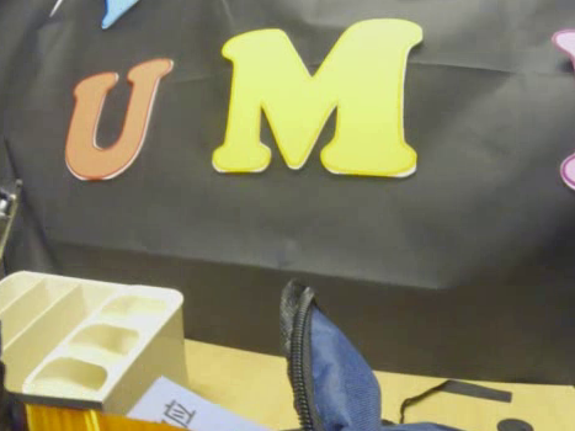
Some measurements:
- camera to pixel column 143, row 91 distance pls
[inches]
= 31.3
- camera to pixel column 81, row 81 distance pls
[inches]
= 34.7
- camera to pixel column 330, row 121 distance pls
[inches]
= 25.1
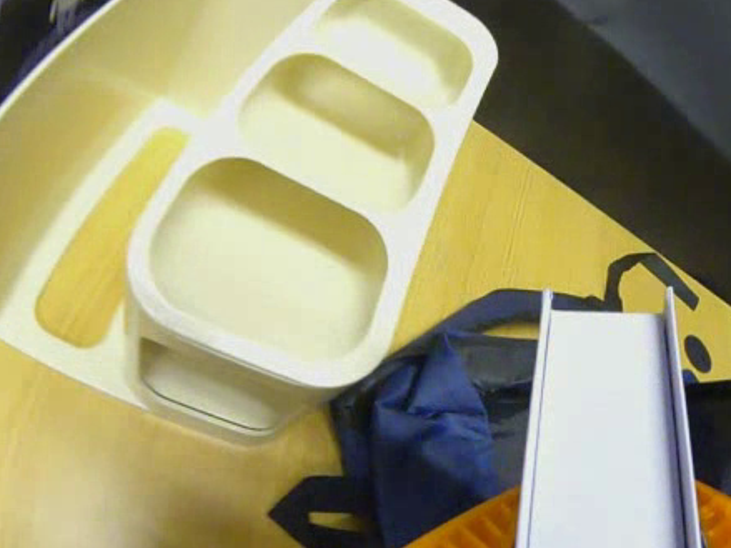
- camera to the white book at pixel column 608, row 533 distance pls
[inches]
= 3.8
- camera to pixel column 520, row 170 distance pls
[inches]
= 21.1
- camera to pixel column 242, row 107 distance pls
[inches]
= 8.4
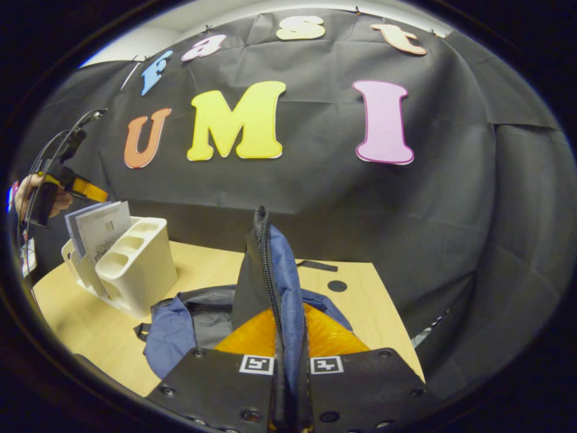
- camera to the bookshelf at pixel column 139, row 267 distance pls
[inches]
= 12.1
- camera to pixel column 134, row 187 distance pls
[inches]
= 27.0
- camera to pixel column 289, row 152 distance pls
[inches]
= 21.3
